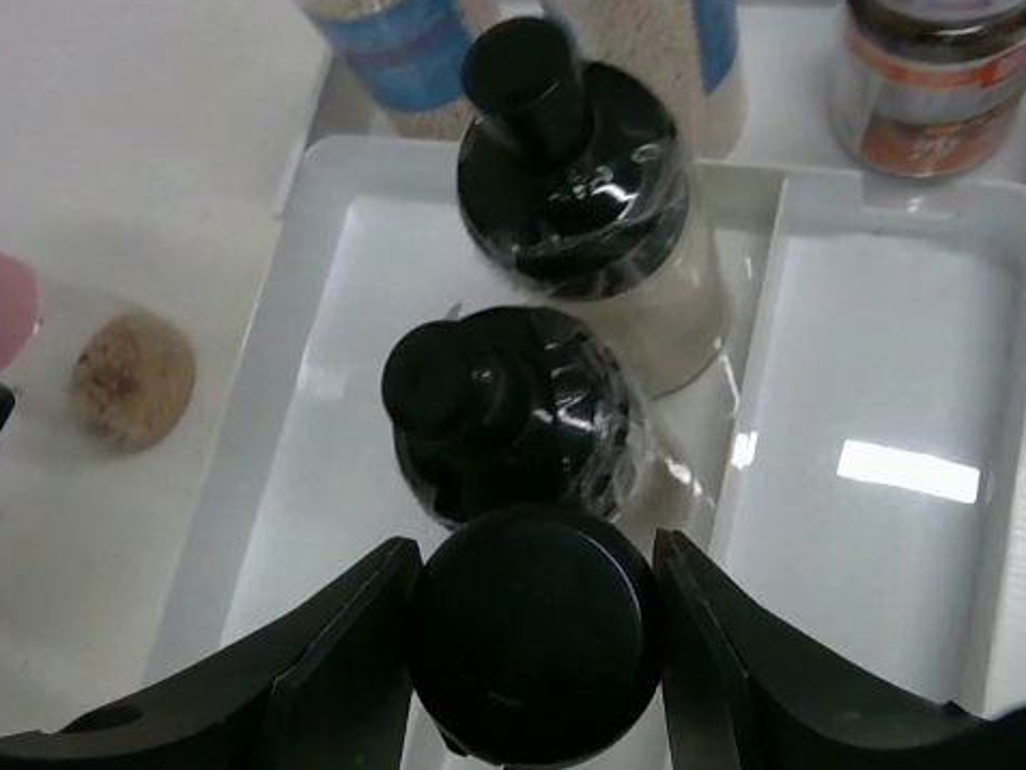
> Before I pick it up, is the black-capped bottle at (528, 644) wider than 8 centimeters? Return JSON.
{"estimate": false}
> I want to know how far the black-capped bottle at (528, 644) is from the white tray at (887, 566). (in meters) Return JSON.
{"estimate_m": 0.178}
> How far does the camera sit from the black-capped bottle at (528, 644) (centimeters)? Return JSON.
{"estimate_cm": 12.5}
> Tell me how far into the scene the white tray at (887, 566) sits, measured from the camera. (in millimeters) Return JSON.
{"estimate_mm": 267}
